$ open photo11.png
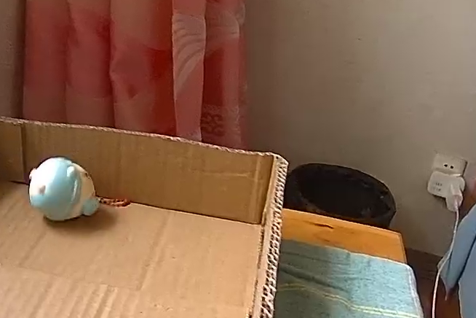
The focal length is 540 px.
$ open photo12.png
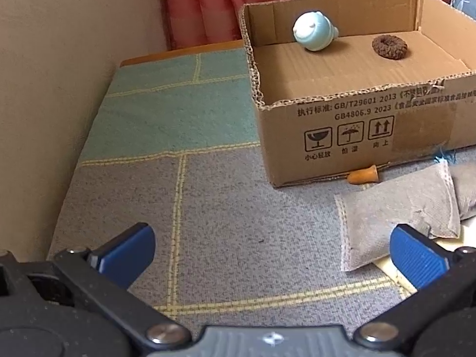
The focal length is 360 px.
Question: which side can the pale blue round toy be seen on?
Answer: right

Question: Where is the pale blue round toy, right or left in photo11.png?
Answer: left

